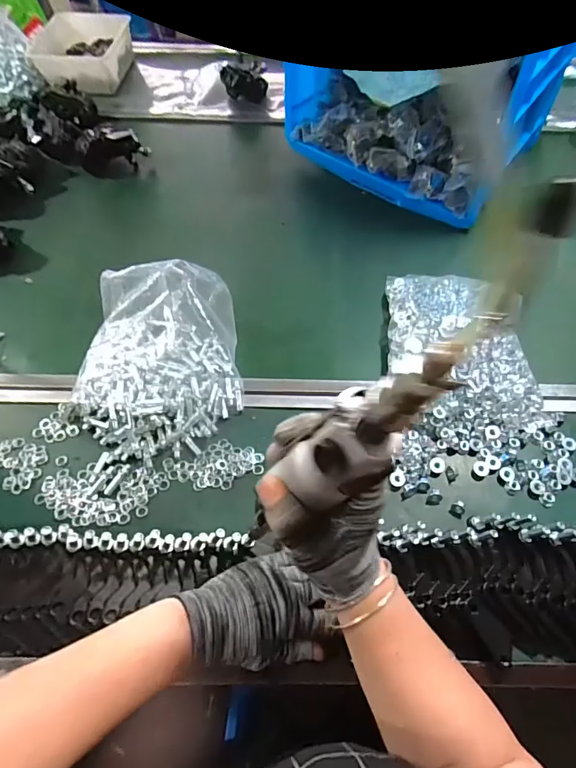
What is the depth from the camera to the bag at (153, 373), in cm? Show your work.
Edge pixels: (148, 262), (148, 460)
Real size across the line of sight ≈ 23.7 cm
Apparent size = 460 − 262 = 198 px
Focal length ≈ 440 px
Distance = focal length × real size / apparent size = 440 × 23.7 / 198 = 52.7 cm
